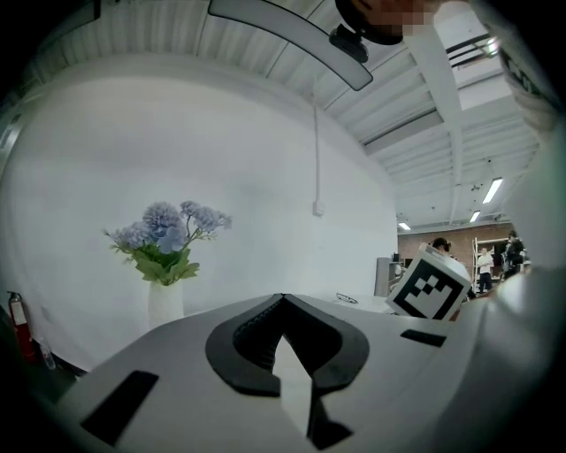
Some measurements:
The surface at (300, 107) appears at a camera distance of 101 centimetres.
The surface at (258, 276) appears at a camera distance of 65 centimetres.
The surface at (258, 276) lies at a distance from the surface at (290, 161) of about 75 centimetres.
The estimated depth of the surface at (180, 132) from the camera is 52 centimetres.
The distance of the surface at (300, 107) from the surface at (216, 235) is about 136 centimetres.
